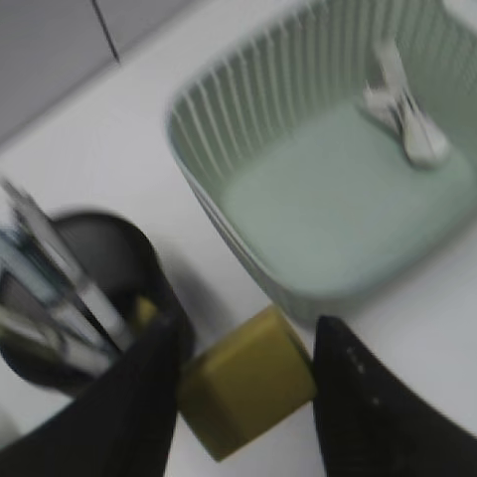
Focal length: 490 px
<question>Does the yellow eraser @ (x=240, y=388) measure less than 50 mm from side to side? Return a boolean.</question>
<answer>True</answer>
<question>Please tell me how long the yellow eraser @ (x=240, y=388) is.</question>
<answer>31 mm</answer>
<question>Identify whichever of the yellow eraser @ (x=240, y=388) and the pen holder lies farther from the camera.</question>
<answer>The pen holder</answer>
